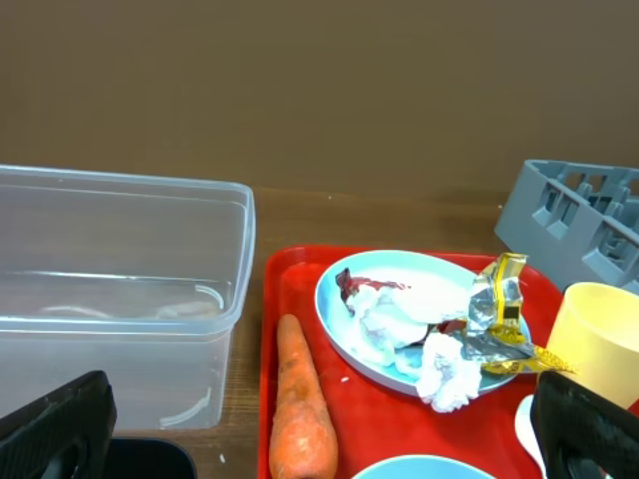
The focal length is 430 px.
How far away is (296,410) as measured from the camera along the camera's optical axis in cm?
24.7

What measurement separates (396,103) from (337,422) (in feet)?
1.39

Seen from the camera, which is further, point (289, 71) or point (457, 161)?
point (457, 161)

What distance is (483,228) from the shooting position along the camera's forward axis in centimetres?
57.8

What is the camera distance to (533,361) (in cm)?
29.0

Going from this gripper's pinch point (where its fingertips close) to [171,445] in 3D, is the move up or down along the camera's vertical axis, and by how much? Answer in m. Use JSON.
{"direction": "down", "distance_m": 0.067}

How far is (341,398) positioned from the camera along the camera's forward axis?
30.3 centimetres

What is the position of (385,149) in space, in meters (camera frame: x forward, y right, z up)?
(0.599, 0.092, 0.125)

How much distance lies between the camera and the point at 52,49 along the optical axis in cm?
50.7

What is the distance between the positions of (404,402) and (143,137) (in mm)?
460

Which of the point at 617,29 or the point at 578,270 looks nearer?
the point at 578,270

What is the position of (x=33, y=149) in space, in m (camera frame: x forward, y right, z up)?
(0.560, -0.369, 0.116)

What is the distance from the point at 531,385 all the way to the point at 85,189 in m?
0.39

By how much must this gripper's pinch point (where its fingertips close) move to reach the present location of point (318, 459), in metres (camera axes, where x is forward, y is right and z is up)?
(0.129, -0.001, -0.081)

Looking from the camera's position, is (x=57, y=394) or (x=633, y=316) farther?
(x=633, y=316)

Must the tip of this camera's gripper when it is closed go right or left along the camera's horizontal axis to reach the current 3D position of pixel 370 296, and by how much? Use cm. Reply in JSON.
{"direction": "right", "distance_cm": 3.7}

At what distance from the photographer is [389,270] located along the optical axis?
44.1cm

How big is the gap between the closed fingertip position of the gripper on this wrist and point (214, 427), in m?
0.21

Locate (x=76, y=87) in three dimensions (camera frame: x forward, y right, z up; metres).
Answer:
(0.529, -0.296, 0.186)

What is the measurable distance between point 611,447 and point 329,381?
25.9cm

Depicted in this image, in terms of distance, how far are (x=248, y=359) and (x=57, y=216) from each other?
201 millimetres

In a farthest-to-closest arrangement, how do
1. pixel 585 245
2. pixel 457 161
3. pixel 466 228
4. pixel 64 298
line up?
pixel 457 161, pixel 466 228, pixel 585 245, pixel 64 298

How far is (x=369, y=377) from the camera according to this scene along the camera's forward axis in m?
0.31

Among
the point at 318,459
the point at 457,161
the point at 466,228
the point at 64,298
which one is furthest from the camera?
the point at 457,161

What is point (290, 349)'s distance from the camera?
305mm

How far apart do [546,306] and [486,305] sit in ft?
0.45

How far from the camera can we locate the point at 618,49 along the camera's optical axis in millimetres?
561
